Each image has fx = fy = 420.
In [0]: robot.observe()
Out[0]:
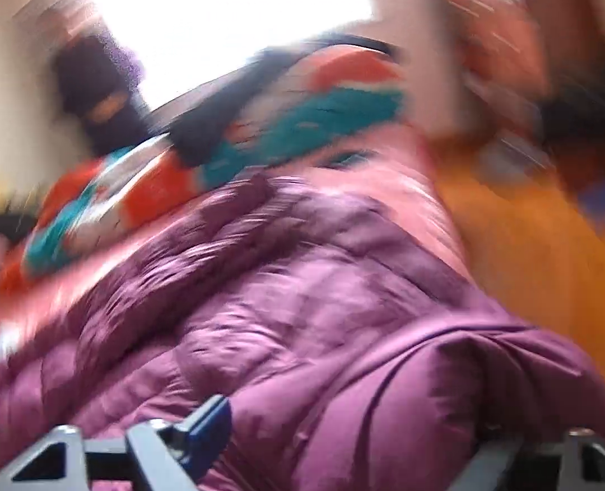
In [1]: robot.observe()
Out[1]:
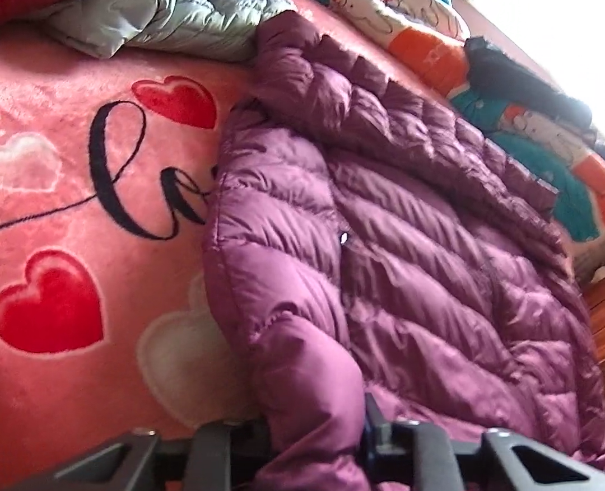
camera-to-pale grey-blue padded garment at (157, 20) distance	31.5 cm
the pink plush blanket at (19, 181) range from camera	18.4 cm
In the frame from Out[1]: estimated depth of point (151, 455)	8.0 cm
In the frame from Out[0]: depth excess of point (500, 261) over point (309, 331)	87.8 cm
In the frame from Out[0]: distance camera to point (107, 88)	223.6 cm
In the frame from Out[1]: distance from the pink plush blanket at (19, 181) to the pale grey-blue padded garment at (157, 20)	21.0 cm
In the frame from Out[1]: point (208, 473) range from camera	7.2 cm
